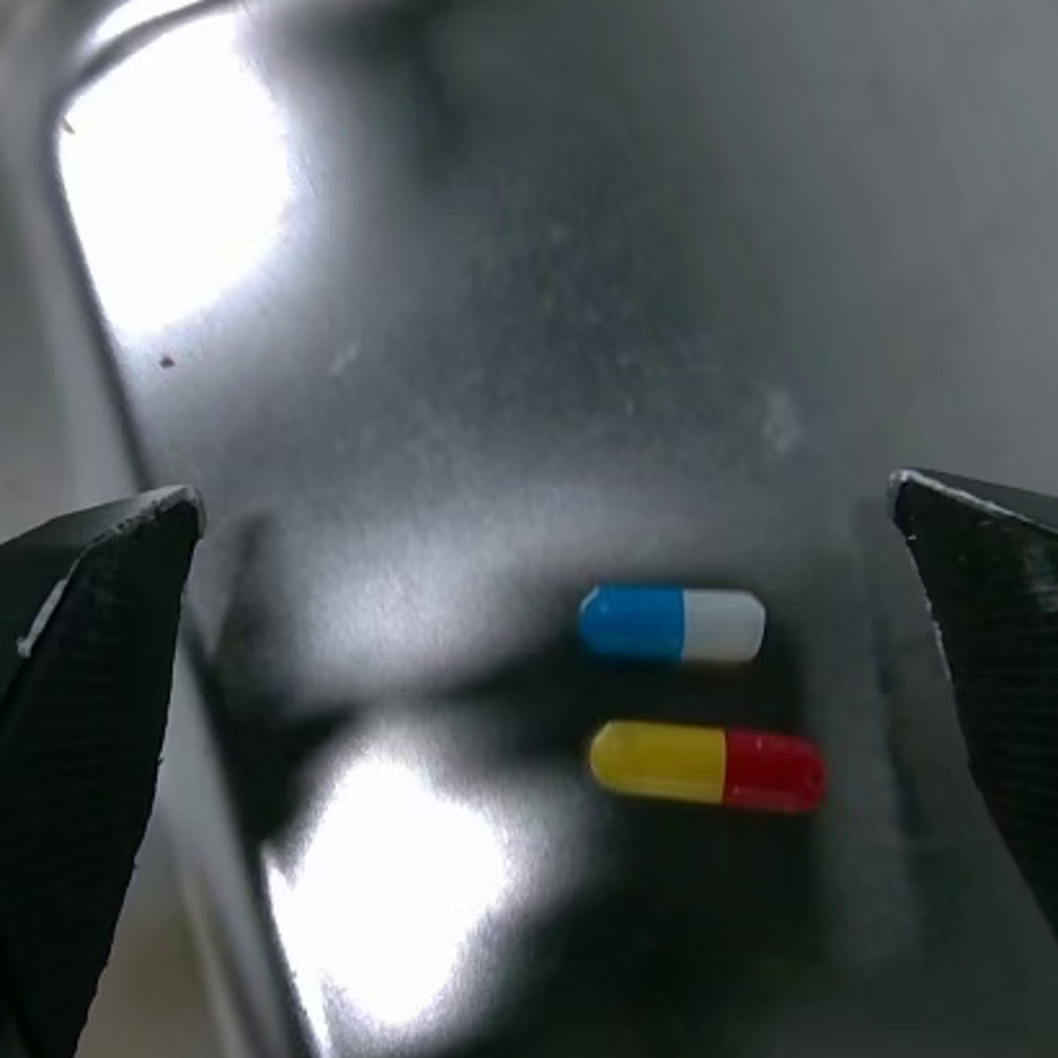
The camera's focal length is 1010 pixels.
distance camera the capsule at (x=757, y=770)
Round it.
11 centimetres

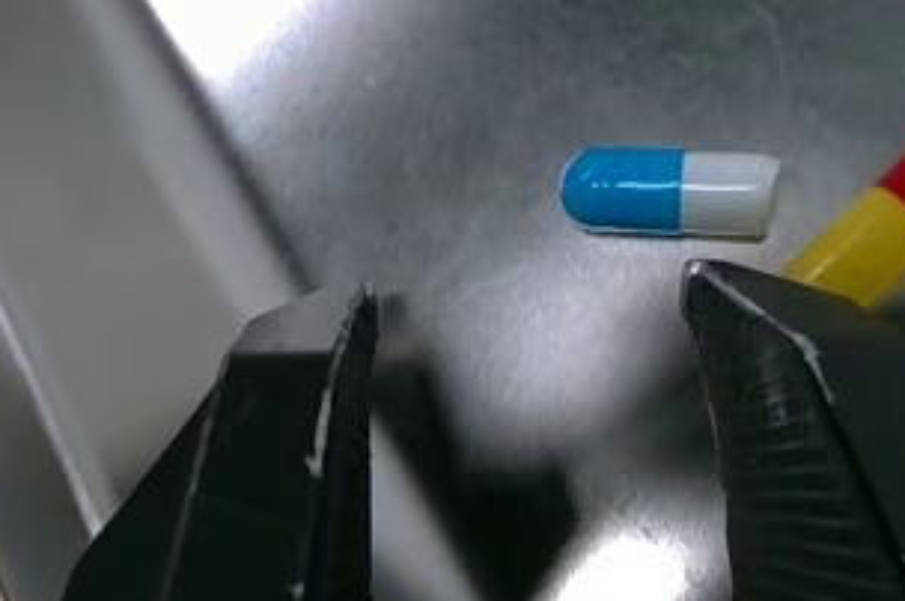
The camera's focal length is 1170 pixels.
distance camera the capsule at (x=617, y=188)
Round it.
11 centimetres

